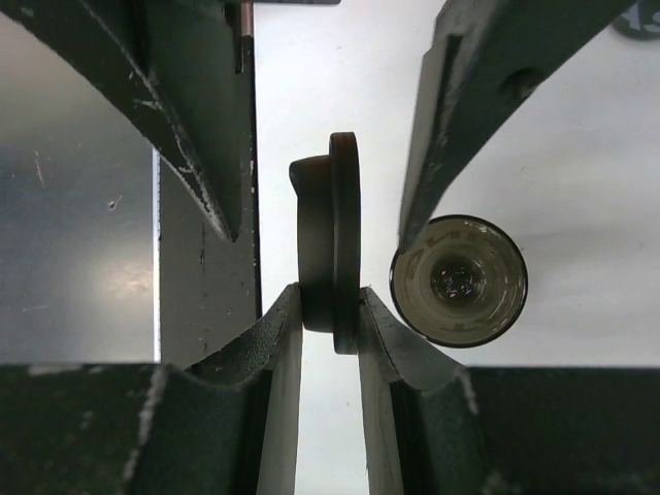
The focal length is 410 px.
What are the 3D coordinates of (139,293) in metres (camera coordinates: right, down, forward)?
(-0.221, 0.049, 0.455)

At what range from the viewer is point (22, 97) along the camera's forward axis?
1.788 feet

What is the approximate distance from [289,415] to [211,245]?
1.157ft

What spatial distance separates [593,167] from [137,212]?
0.464 meters

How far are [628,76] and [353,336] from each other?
34.5 centimetres

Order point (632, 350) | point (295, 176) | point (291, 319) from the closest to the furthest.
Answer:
point (291, 319)
point (295, 176)
point (632, 350)

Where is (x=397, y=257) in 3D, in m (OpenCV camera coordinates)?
(0.044, 0.005, 0.281)

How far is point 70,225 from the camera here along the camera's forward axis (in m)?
0.496

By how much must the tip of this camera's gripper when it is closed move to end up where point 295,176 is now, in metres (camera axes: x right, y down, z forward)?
(-0.014, -0.046, 0.010)

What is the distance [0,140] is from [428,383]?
69.9 cm

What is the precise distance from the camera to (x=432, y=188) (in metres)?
0.115

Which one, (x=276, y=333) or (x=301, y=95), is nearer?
(x=276, y=333)

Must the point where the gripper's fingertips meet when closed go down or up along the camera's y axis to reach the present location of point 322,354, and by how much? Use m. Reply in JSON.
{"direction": "down", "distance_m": 0.083}

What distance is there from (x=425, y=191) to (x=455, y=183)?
0.871ft

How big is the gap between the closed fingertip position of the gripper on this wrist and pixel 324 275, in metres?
0.013

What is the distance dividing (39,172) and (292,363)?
0.574 m

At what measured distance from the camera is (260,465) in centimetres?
6.8

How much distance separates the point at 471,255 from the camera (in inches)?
13.37

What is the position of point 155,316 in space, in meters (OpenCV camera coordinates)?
(-0.199, 0.073, 0.446)

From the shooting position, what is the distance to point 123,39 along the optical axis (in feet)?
0.265

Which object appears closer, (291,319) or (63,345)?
(291,319)

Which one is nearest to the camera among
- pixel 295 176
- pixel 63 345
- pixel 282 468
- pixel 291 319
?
pixel 282 468

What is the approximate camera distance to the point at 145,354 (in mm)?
446

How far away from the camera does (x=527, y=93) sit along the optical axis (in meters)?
0.085

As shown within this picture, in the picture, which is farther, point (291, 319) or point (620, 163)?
point (620, 163)

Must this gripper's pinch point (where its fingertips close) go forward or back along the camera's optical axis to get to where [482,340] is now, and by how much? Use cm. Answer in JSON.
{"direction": "forward", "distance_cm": 11.1}

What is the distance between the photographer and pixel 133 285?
0.459 metres
